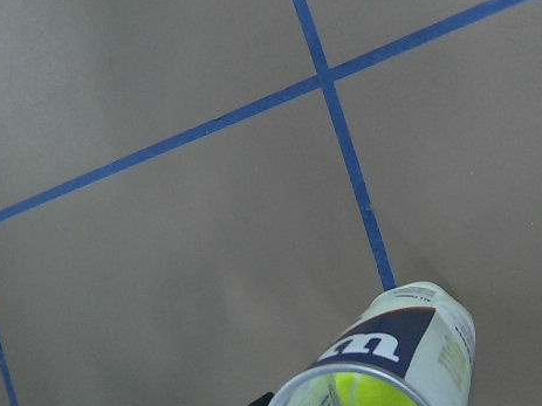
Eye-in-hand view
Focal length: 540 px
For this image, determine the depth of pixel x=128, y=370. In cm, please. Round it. 49 cm.
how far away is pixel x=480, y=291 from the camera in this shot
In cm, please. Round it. 37 cm.
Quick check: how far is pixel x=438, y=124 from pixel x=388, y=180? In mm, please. 53 mm.
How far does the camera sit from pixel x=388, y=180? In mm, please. 397 mm.
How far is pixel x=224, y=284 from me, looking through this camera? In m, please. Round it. 0.45 m.
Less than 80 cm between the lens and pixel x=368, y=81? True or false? True.
